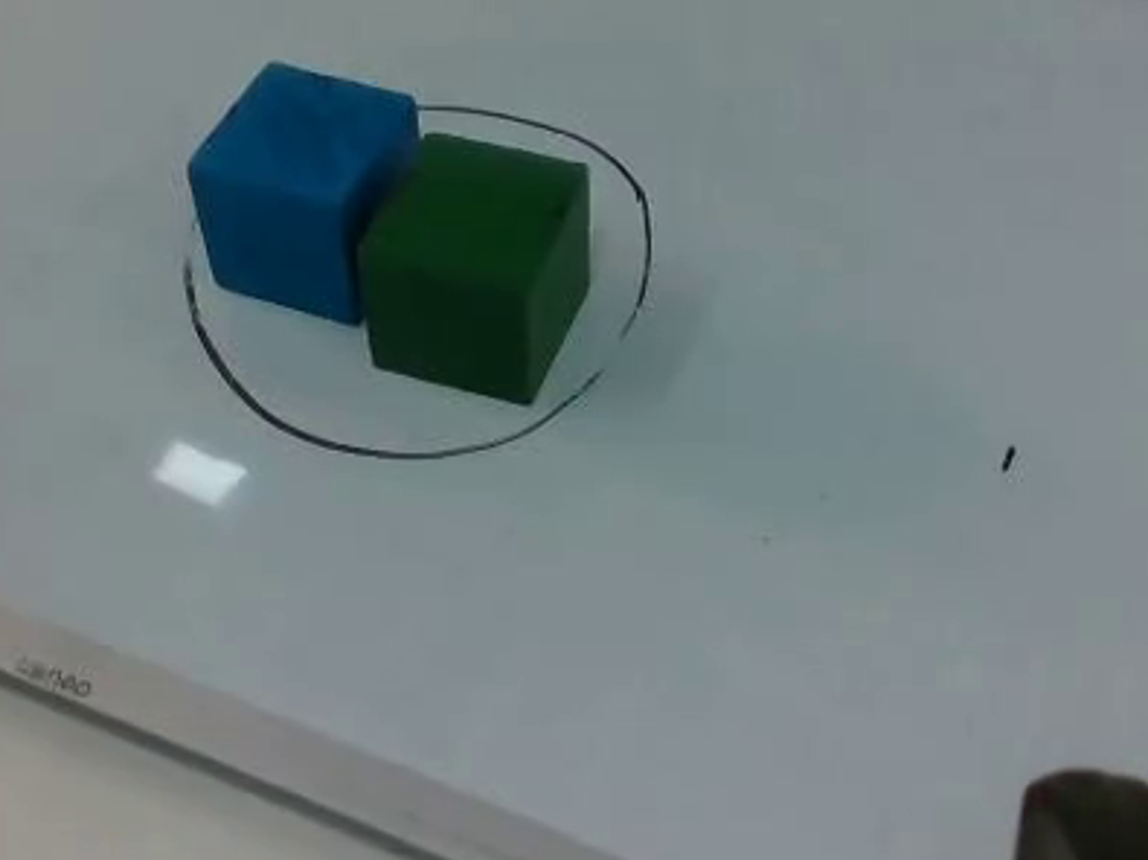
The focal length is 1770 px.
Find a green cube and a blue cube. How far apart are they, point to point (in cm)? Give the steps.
Green cube: at (475, 251), depth ≈ 46.9 cm
Blue cube: at (292, 175), depth ≈ 49.1 cm
Offset across the image ≈ 5.6 cm
Depth offset = 49.1 − 46.9 = 2.2 cm
Total distance = √(offset across the image² + depth offset²) = √(5.6² + 2.2²) = 6.0 cm
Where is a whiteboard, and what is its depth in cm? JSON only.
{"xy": [946, 495], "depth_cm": 47.0}
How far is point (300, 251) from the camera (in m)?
0.500
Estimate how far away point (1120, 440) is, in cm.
47.9
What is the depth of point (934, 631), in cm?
44.2
